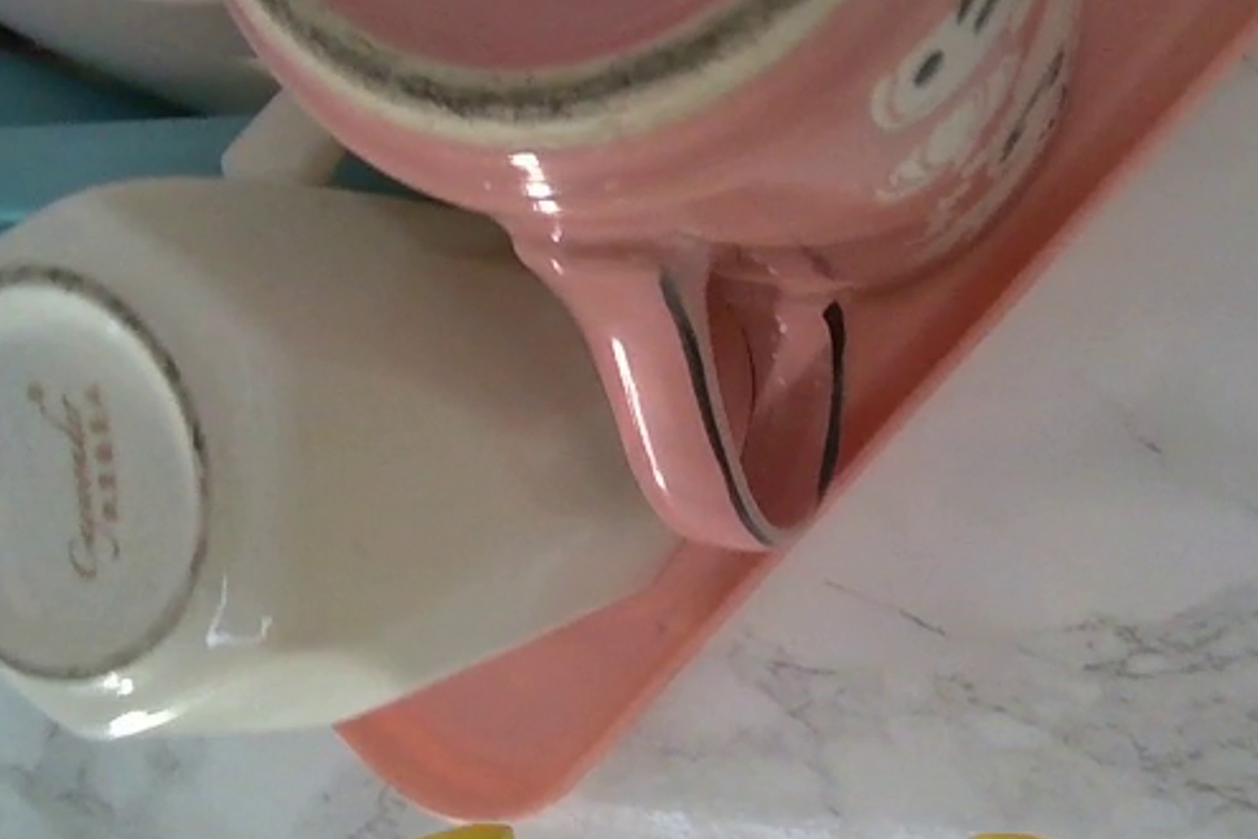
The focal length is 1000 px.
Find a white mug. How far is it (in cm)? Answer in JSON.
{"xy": [306, 486], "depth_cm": 11.4}
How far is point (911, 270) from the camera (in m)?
0.173
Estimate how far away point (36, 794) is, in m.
0.275
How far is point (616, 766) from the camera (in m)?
0.221
